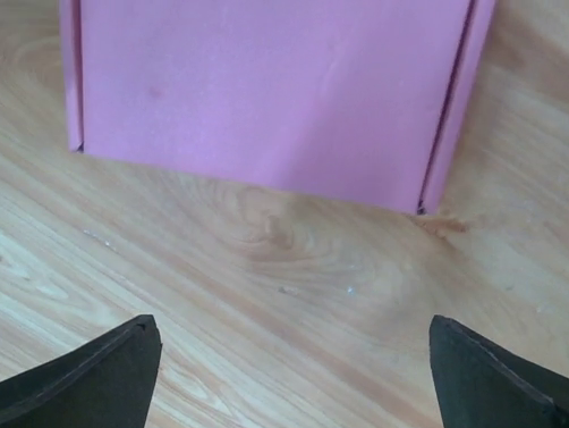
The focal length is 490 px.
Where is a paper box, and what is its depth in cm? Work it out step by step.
Position in the image: (272, 91)
Edges: (67, 107), (467, 107)
Size in the image = 467 − 67 = 400 px
Physical size ≈ 12.9 cm
Depth = focal length × physical size / size in the image = 490 × 12.9 / 400 = 15.8 cm
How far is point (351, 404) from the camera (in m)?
0.224
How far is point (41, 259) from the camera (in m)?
0.219
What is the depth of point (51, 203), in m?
0.207
